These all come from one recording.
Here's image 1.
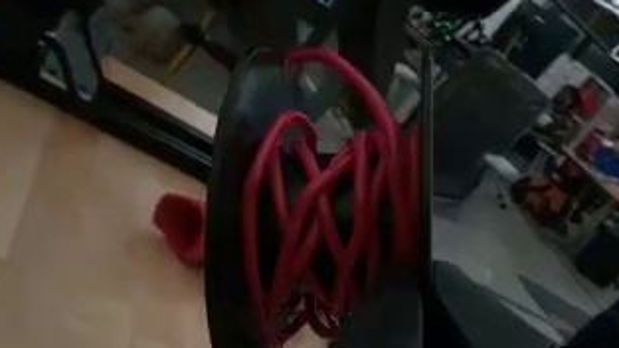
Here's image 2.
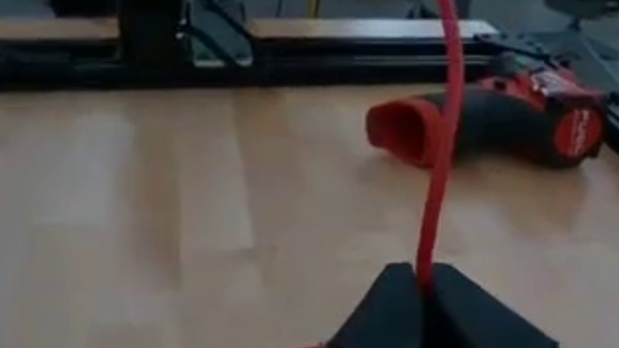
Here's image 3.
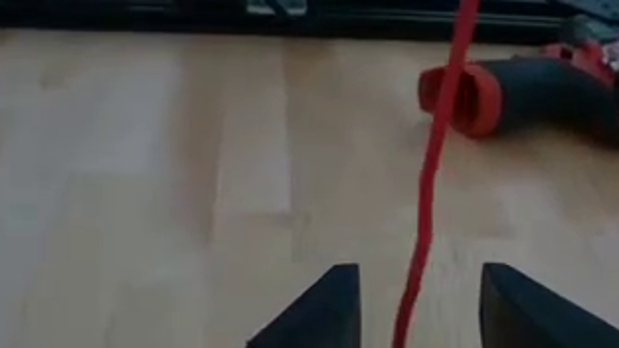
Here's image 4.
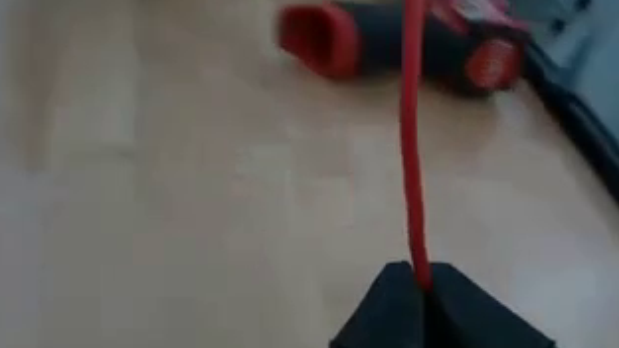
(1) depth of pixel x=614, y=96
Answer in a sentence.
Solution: The estimated depth of pixel x=614, y=96 from the camera is 226.5 centimetres.
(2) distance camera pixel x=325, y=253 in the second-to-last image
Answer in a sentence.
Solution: The distance between the lens and pixel x=325, y=253 in the second-to-last image is 34.2 centimetres.
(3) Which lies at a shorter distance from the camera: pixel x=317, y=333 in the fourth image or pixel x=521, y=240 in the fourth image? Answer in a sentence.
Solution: In the comparison between pixel x=317, y=333 in the fourth image and pixel x=521, y=240 in the fourth image, the closer to the camera is pixel x=317, y=333 in the fourth image.
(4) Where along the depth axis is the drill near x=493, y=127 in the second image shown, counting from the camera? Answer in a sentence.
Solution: Measured from the camera, the drill near x=493, y=127 in the second image shown is 46.4 centimetres away.
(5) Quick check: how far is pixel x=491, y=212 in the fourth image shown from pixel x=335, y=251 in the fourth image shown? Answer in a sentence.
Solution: distance from pixel x=491, y=212 in the fourth image shown to pixel x=335, y=251 in the fourth image shown is roughly 10.8 centimetres
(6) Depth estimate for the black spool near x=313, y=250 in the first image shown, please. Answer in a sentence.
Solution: The camera is separated from the black spool near x=313, y=250 in the first image shown by 11.9 centimetres.
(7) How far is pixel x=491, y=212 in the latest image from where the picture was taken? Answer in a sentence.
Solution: From the lens, pixel x=491, y=212 in the latest image is about 37.6 centimetres away.
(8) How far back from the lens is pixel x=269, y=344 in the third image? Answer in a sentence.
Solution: Pixel x=269, y=344 in the third image sits 7.3 centimetres from the camera.
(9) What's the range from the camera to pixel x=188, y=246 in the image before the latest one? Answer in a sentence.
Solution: The depth at pixel x=188, y=246 in the image before the latest one is 34.3 centimetres.
